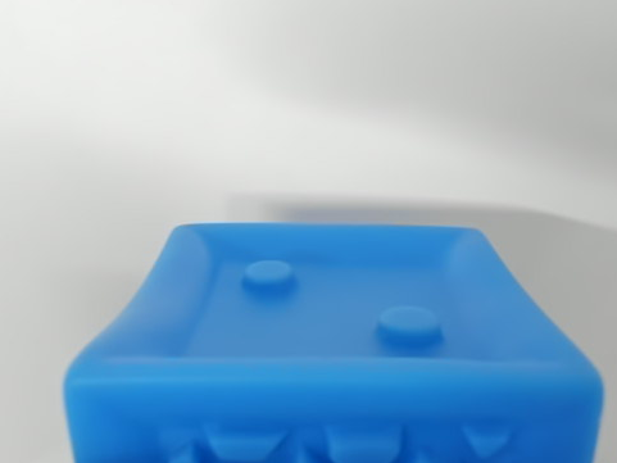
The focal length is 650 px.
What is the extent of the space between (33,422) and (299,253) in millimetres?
89

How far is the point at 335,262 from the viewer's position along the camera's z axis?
0.340 ft

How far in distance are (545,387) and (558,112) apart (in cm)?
7.6

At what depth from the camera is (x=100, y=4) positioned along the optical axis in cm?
12.6

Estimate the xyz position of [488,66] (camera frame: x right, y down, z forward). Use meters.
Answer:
(0.035, -0.033, 0.127)

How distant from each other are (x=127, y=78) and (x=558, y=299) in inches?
4.00

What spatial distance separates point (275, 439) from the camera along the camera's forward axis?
0.072 metres

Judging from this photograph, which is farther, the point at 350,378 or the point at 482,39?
the point at 482,39

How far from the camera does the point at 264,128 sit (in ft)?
0.433

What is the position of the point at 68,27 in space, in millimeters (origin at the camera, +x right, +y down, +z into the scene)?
(-46, -39, 128)

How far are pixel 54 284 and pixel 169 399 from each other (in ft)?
0.274

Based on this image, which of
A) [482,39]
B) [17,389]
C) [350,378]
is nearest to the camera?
[350,378]

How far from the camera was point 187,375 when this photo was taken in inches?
2.77

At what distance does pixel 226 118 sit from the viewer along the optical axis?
132 mm

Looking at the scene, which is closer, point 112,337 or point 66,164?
point 112,337

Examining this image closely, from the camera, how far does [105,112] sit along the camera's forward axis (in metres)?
0.132

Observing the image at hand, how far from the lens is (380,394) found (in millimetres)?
70

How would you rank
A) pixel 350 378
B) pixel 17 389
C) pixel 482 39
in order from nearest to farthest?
pixel 350 378
pixel 482 39
pixel 17 389

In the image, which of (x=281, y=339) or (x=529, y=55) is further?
(x=529, y=55)

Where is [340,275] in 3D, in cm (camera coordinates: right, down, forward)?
(0.5, 0.7, 9.9)

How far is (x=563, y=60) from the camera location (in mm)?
126

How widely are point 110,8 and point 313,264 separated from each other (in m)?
0.066

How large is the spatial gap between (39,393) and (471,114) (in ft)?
0.373
